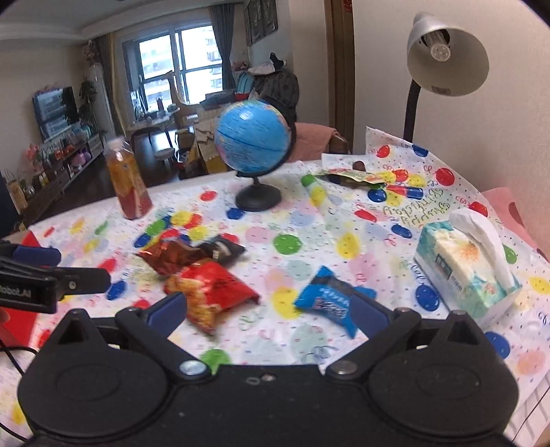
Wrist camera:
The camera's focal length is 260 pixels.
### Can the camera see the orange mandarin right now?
no

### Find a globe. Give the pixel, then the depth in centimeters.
(253,138), 40.1 centimeters

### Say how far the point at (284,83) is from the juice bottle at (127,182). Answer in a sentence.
As the crow flies, the point at (284,83) to the juice bottle at (127,182) is 176.3 centimeters.

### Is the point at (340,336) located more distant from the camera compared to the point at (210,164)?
no

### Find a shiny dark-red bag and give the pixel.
(172,258)

